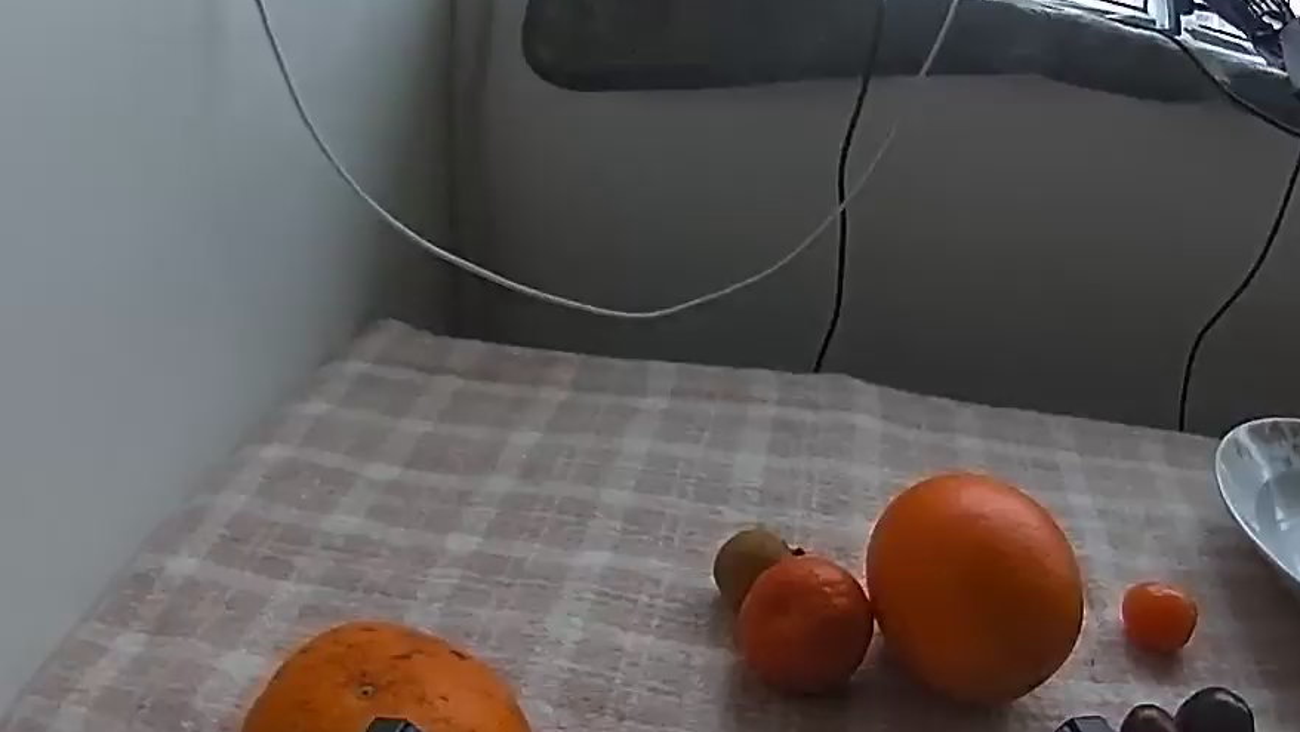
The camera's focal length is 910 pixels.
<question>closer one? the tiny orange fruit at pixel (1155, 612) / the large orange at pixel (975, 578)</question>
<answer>The large orange</answer>
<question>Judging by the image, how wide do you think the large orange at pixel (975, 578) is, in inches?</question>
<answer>About 2.4 inches</answer>
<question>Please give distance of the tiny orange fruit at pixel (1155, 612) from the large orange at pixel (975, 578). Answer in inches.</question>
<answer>About 3.8 inches</answer>
